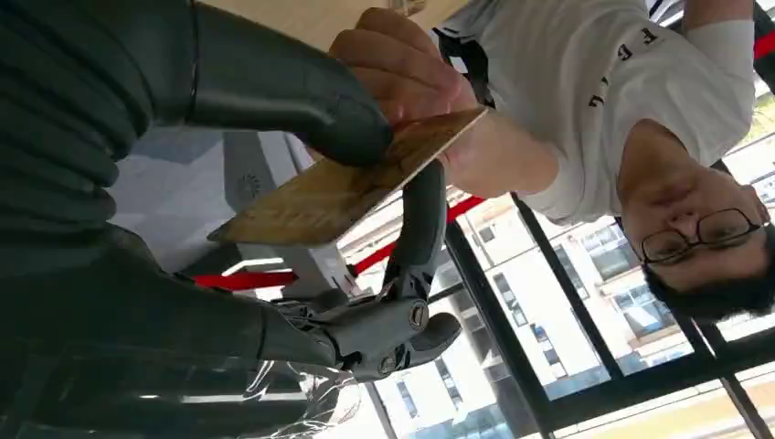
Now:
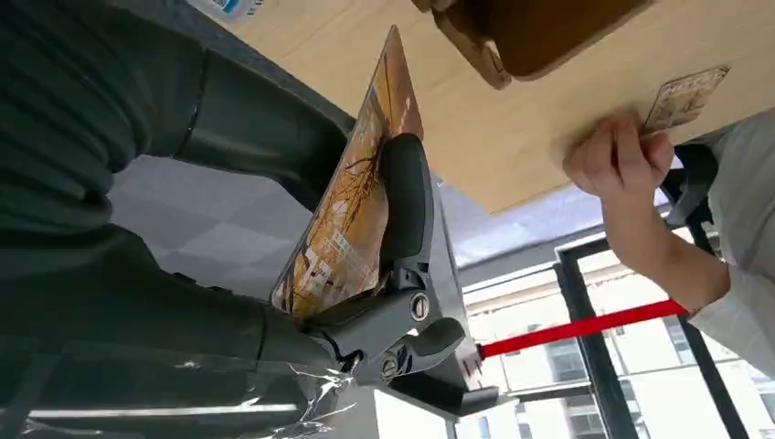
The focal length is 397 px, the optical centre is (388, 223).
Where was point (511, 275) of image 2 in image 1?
[384, 207]
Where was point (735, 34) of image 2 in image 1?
out of view
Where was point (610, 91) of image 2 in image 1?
out of view
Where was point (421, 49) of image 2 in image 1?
out of view
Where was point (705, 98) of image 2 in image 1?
out of view
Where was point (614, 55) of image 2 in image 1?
out of view
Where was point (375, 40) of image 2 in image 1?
out of view
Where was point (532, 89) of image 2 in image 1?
out of view
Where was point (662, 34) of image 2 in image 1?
out of view
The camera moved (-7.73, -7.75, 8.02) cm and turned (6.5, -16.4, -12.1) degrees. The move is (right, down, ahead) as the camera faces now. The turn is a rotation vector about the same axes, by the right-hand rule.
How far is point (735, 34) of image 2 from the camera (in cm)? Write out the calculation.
Match in image 1: out of view, so can't triangulate
Depth by eye ≈ 30.8 cm
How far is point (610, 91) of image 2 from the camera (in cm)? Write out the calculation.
Match in image 1: out of view, so can't triangulate
Depth by eye ≈ 34.9 cm
